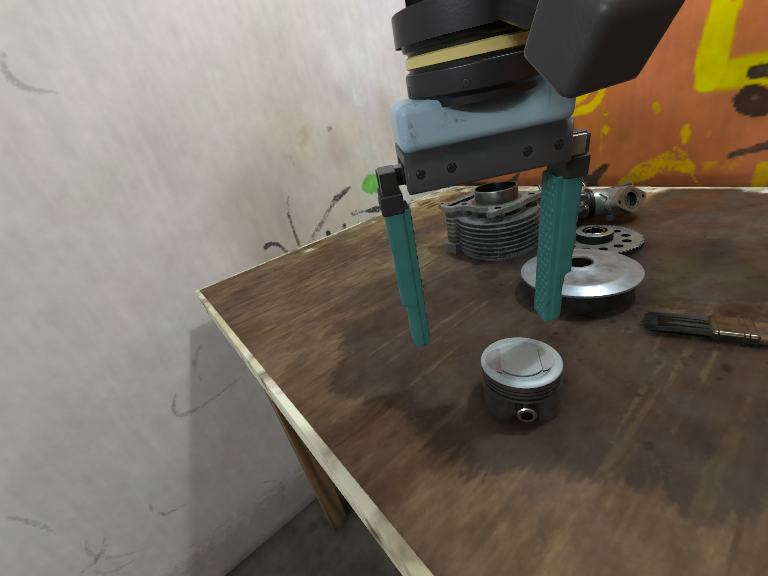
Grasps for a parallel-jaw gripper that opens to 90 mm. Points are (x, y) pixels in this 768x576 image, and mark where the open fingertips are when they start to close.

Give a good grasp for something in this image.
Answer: [[469, 386], [578, 393]]

